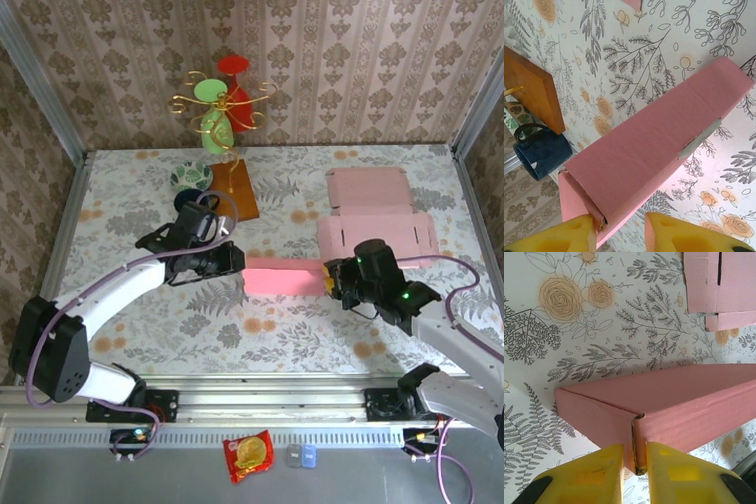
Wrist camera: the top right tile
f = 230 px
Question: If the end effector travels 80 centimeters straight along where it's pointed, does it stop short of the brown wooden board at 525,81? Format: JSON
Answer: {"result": false}

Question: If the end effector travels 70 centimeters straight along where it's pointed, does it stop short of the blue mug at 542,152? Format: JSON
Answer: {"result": false}

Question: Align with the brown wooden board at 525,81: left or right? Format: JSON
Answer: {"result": "left"}

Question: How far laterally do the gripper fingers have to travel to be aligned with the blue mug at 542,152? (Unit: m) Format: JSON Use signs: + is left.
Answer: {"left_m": 0.144}

